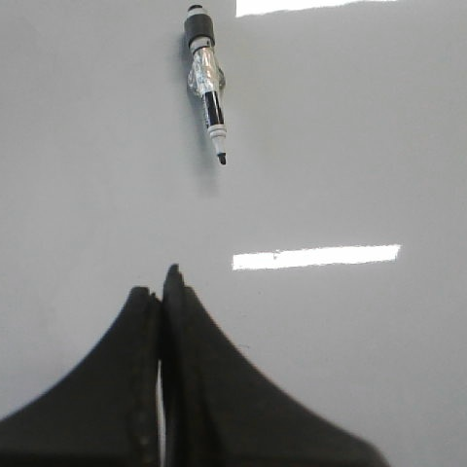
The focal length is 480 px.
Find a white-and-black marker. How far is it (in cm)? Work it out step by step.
Location: (205, 80)
Edges: (189, 85), (224, 83)
Span in pixels = sqrt((224 - 189)^2 + (85 - 83)^2) = 35 px
Physical span ≈ 2.8 cm
Depth = focal length * physical span / span in pixels = 480 * 2.8 / 35 = 38.4 cm
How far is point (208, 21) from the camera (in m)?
0.39
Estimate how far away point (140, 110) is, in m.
0.40
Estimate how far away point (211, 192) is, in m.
0.38
